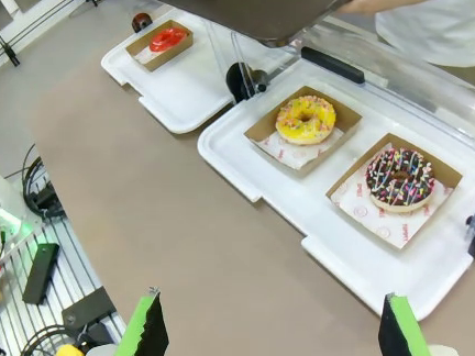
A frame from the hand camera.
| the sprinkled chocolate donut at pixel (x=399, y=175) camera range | 50cm. |
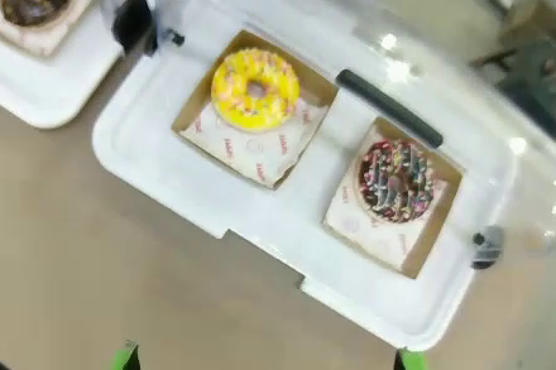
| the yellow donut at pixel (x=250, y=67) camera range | 47cm. |
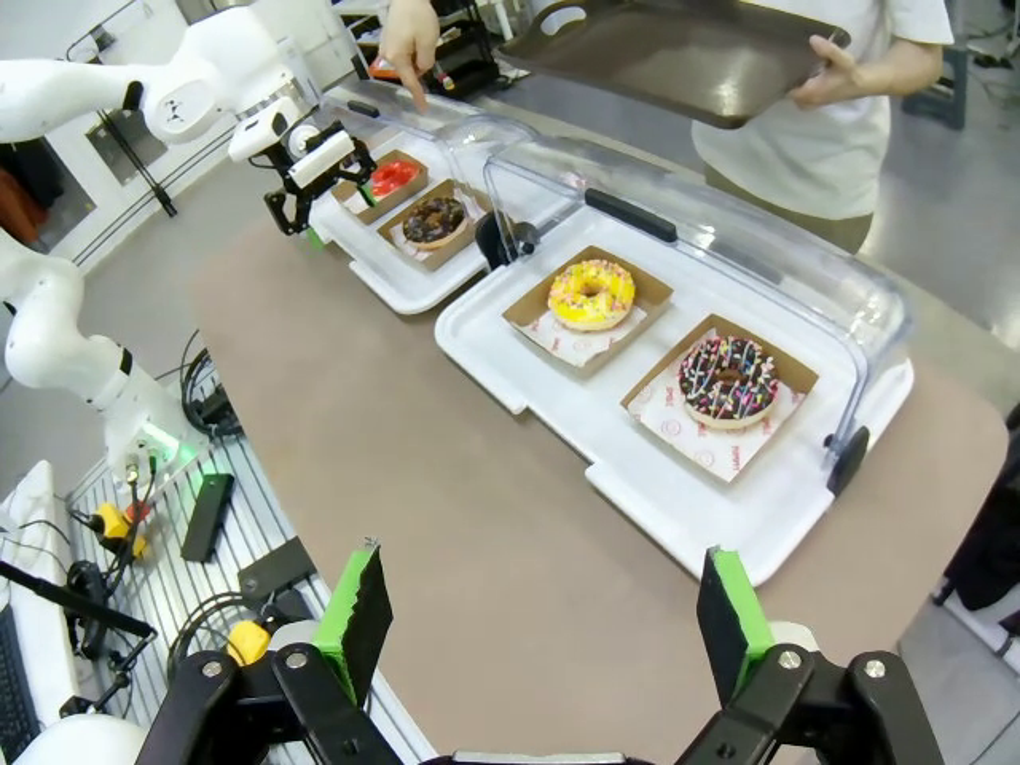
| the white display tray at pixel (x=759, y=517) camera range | 45cm. |
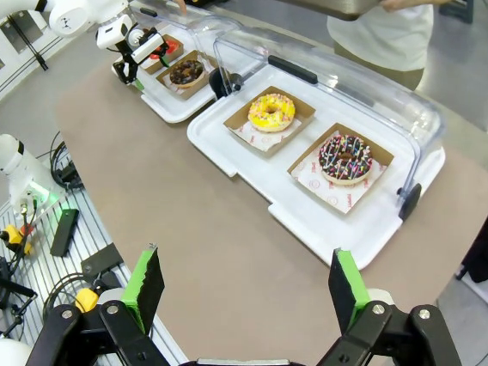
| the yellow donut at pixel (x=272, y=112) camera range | 63cm. |
